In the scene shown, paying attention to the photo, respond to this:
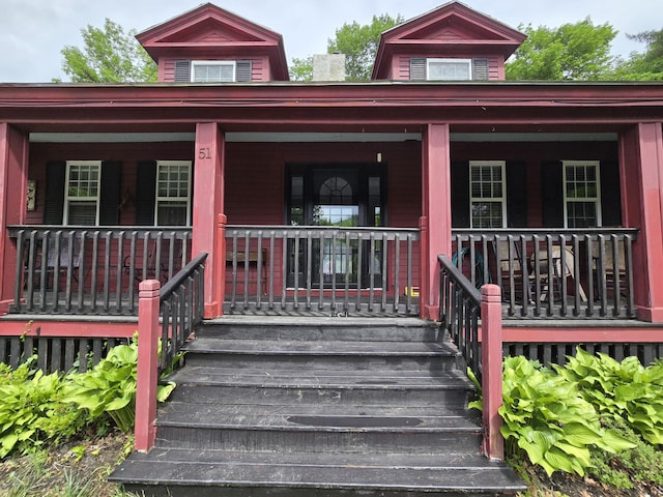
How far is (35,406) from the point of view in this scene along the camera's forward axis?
305 cm

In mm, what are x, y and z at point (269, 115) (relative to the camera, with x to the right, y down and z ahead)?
(-706, -1525, 4152)

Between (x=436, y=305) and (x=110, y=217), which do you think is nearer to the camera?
(x=436, y=305)

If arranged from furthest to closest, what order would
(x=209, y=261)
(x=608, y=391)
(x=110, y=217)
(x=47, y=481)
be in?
(x=110, y=217) → (x=209, y=261) → (x=608, y=391) → (x=47, y=481)

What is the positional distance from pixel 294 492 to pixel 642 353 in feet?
12.9

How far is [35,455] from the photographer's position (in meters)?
2.75

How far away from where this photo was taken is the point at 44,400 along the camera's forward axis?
3.11 m

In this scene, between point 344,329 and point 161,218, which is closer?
point 344,329

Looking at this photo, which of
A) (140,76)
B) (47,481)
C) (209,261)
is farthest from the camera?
(140,76)

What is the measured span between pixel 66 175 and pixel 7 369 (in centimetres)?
376

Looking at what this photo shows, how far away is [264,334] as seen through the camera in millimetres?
3580

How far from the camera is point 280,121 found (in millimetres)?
4176

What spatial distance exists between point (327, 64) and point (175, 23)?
2879mm

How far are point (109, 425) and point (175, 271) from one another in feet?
9.44

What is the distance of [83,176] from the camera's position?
634 centimetres

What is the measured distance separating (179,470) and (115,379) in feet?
3.15

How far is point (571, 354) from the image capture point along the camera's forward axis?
3977 mm

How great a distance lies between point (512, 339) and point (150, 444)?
345 centimetres

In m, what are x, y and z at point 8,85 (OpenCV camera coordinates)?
(-3.52, -1.78, 3.95)

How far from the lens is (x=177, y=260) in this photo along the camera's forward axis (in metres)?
5.74

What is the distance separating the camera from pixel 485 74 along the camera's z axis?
22.2ft

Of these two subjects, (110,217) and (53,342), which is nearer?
(53,342)

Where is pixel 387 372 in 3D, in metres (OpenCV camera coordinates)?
(0.50, 1.09, 3.19)
